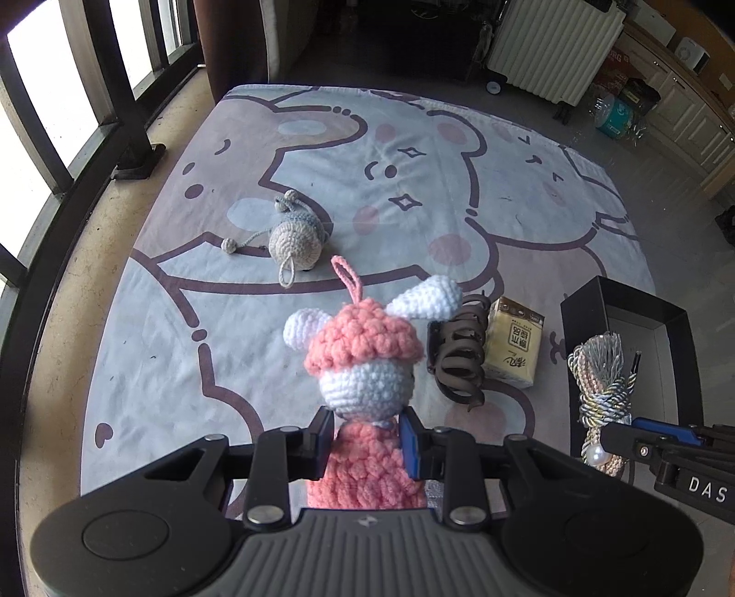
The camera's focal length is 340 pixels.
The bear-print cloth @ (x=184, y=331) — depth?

261 mm.

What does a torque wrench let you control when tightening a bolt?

How much turning force is applied

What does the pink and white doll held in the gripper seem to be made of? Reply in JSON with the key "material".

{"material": "crocheted yarn"}

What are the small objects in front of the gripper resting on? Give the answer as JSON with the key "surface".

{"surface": "a table covered with a pale cloth printed with cartoon animal faces"}

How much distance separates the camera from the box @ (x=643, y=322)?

413 mm.

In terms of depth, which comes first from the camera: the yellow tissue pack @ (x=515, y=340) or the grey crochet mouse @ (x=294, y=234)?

The grey crochet mouse.

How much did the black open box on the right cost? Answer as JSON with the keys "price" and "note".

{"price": null, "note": "The photo can't show what the box cost, so I can't tell."}

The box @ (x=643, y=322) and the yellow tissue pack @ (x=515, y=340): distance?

252 mm.

